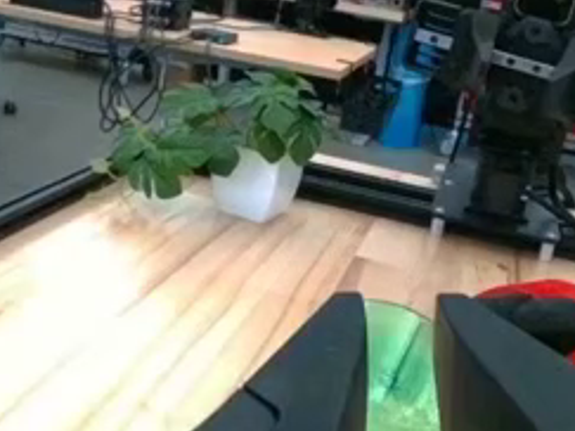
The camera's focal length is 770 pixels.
Input: How far from the camera would you say the white pot is (centimetres)?
Output: 67.9 cm
